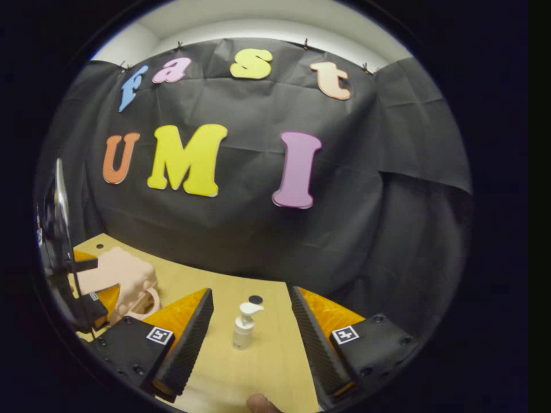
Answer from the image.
Q1. At what distance from the camera does pixel <267, 341> appear? No need to be exact.
A1. 15 inches

Q2. is the camera less than 60 inches away from pixel <132, 205>
True or false?
A2. true

Q3. Depth-wise, pixel <209, 178> or pixel <313, 273>: which comes first?
A3. pixel <209, 178>

Q4. How far from the camera would you say pixel <116, 129> is? No need to be exact.
A4. 23 inches

Q5. What's the as-the-crow-flies distance from pixel <313, 273> to pixel <319, 193>? No need to be exact.
A5. 16 inches

